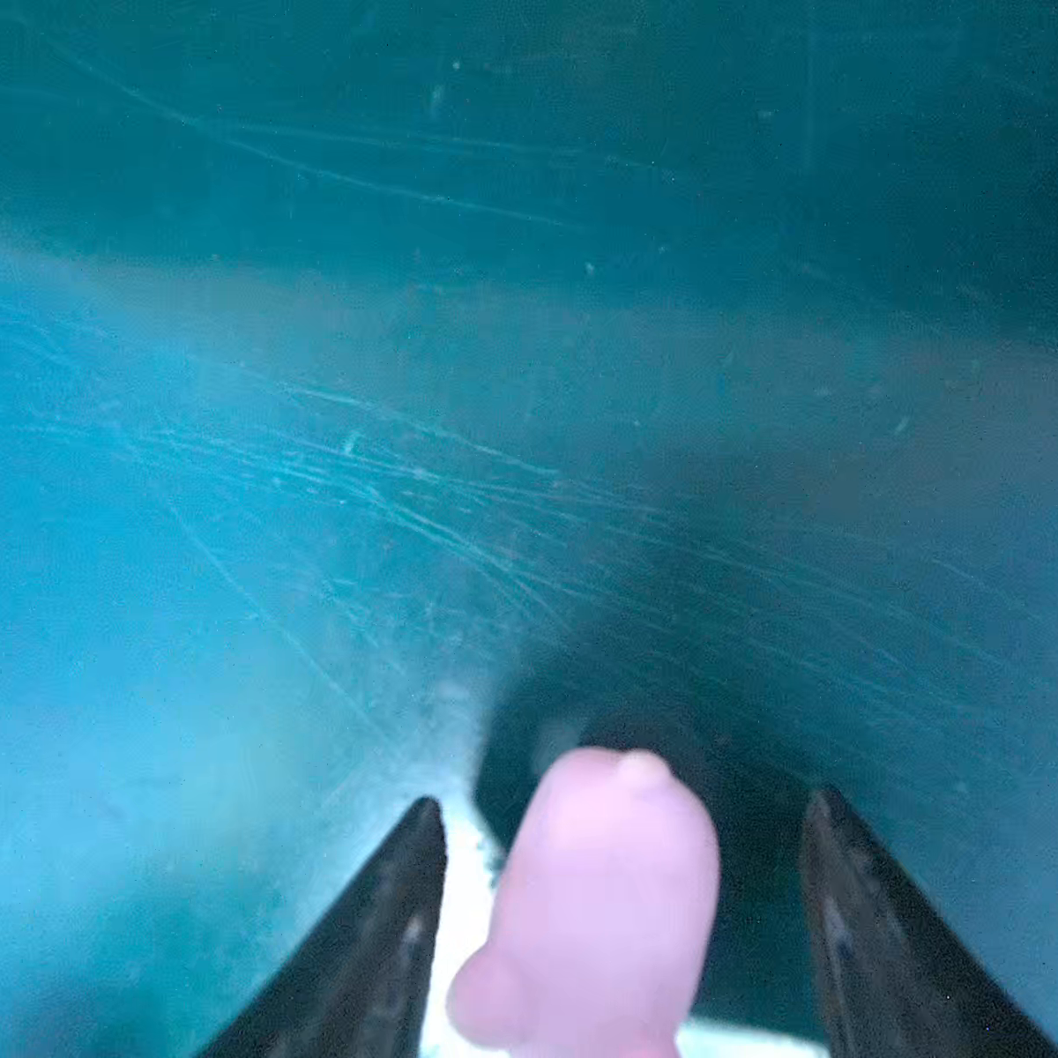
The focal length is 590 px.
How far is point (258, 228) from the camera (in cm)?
12.0
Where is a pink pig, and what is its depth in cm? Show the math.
Pixel: (578, 982)
Opposite edges: (500, 883), (708, 938)
Size in pixels = √((708 − 500)² + (938 − 883)²) = 215 px
Real size ≈ 2.9 cm
Distance from the camera = focal length × real size ÷ size in pixels = 590 × 2.9 ÷ 215 = 8.0 cm
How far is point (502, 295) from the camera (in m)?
0.111
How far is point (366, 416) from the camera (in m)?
0.113
